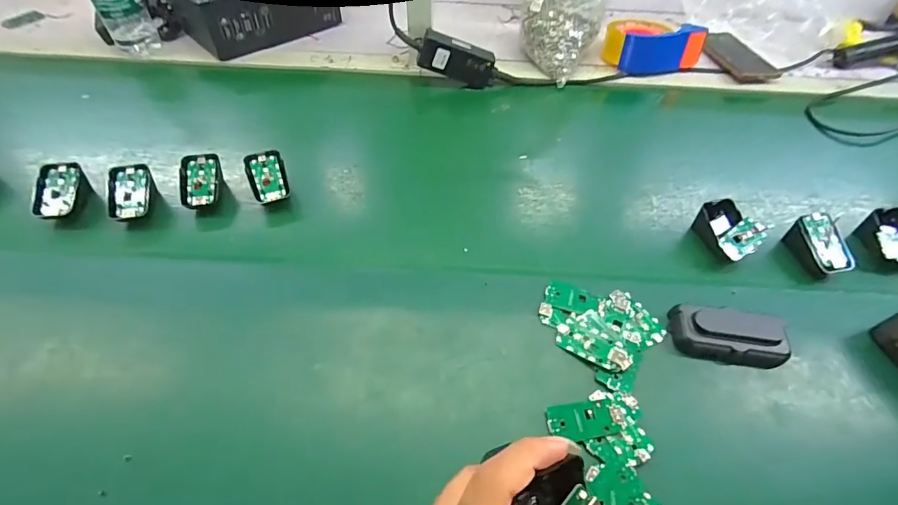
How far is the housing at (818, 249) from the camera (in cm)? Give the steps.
Endpoints: (801, 215), (834, 274)
Real span: about 7.8 cm
Span in the image = sqrt((834 - 801)^2 + (274 - 215)^2) = 68 px
Focal length: about 450 px
Depth = focal length * real span / span in the image = 450 * 7.8 / 68 = 51.6 cm
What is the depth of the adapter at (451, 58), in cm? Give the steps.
Endpoints: (420, 47), (494, 77)
Real span: about 12.3 cm
Span in the image = sqrt((494 - 420)^2 + (77 - 47)^2) = 80 px
Depth = focal length * real span / span in the image = 450 * 12.3 / 80 = 69.2 cm
